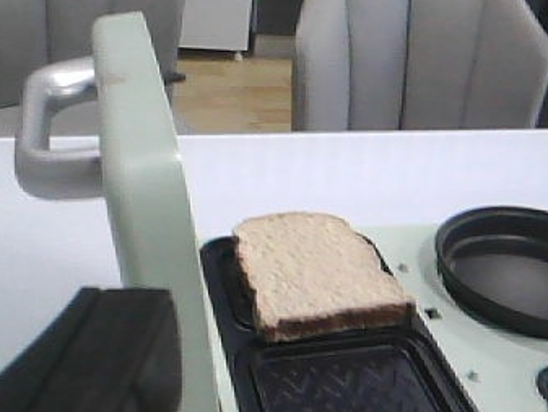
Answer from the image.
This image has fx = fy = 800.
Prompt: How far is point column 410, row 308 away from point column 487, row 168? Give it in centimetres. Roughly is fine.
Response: Roughly 43 centimetres.

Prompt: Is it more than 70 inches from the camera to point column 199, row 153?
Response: Nope.

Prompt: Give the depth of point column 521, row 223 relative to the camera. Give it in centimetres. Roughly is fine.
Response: Roughly 66 centimetres.

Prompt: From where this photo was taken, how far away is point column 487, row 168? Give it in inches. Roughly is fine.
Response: Roughly 36 inches.

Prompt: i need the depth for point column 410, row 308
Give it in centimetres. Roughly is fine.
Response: Roughly 54 centimetres.

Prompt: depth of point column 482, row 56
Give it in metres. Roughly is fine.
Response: Roughly 1.43 metres.

